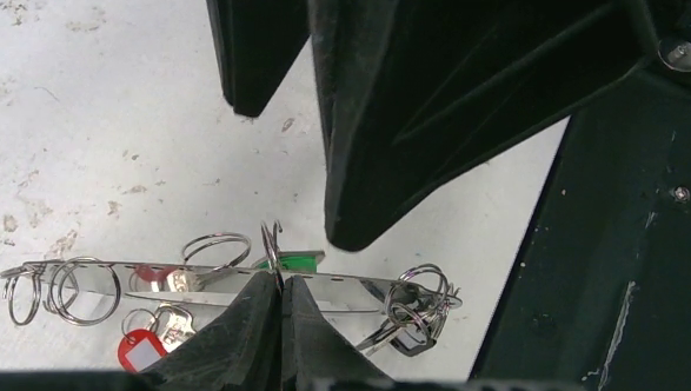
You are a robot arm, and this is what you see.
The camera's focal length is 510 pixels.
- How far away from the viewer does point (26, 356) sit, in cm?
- Approximately 23.7 cm
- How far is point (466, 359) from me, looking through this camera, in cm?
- Approximately 27.7 cm
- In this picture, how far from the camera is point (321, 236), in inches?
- Approximately 11.4 in
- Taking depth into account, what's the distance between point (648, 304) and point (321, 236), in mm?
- Approximately 194 mm
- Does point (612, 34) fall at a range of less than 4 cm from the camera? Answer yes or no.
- No
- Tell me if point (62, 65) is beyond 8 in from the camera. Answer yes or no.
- Yes
